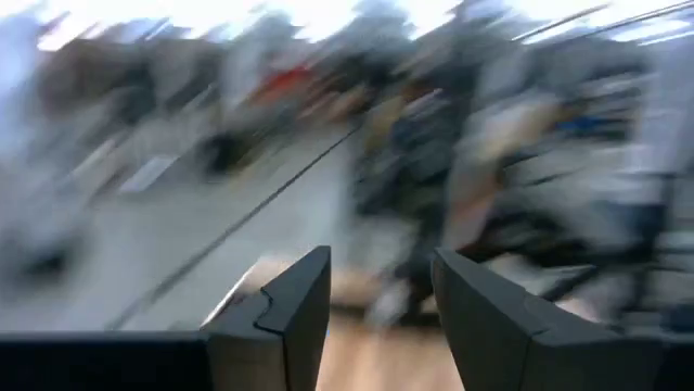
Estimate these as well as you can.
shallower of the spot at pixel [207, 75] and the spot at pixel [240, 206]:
the spot at pixel [240, 206]
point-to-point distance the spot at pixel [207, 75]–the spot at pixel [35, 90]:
1.70 m
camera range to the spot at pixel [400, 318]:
0.68 m
